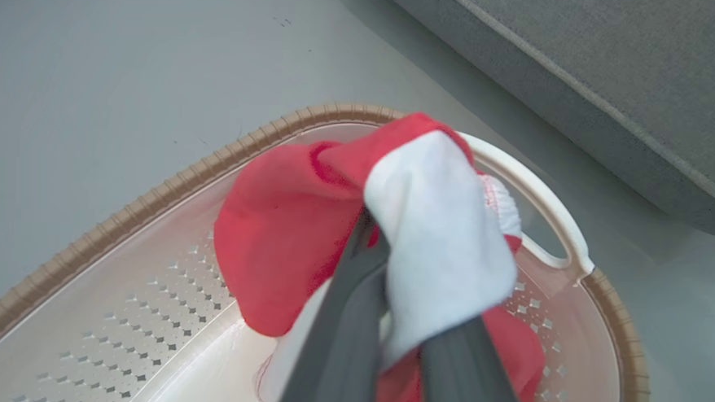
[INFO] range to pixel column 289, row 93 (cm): 41
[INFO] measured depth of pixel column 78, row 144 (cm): 37
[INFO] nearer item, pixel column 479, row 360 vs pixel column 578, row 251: pixel column 479, row 360
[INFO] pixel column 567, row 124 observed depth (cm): 35
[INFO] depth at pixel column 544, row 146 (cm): 41
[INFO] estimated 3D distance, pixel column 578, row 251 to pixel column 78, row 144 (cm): 41
